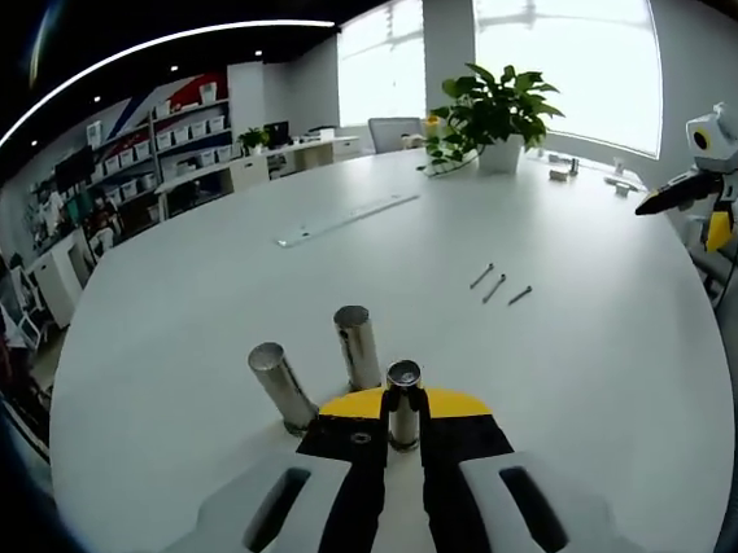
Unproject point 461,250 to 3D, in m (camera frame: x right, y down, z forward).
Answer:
(0.114, -0.032, 0.327)

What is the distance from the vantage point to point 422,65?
2.37m

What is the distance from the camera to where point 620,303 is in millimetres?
197

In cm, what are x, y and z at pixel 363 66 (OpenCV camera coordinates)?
(-15.9, -290.0, 298.5)

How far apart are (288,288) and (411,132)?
1686 millimetres

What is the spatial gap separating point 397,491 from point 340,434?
79 mm

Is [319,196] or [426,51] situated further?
[426,51]

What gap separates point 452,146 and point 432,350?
2.187 feet

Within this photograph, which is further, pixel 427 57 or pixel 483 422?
pixel 427 57

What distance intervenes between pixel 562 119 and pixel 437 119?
1.53m

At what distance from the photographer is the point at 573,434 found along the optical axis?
11.3cm

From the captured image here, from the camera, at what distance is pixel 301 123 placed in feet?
14.98

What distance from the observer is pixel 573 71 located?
126.7cm

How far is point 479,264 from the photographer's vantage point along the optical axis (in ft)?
0.97

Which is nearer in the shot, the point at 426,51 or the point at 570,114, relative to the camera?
the point at 570,114

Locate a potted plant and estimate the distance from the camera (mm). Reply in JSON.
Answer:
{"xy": [490, 110], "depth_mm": 633}

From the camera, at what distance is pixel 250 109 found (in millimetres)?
4123

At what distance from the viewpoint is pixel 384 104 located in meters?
3.02
